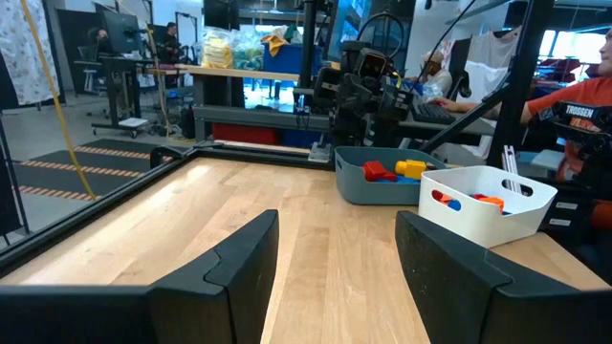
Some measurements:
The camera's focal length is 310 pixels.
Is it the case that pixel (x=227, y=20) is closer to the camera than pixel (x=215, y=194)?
No.

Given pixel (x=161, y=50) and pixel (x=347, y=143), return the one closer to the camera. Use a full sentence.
When pixel (x=161, y=50) and pixel (x=347, y=143) are compared by distance to the camera, the closer is pixel (x=347, y=143).

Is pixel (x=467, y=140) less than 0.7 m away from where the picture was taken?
No.

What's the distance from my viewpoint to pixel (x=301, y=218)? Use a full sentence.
From the look of it, pixel (x=301, y=218) is 0.508 m from the camera.

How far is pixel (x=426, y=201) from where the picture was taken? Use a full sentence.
Pixel (x=426, y=201) sits 0.516 m from the camera.

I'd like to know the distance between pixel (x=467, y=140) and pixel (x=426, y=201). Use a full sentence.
Pixel (x=467, y=140) and pixel (x=426, y=201) are 0.699 m apart.

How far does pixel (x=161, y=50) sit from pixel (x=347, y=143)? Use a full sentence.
In the real scene, pixel (x=347, y=143) and pixel (x=161, y=50) are separated by 3.764 m, point to point.

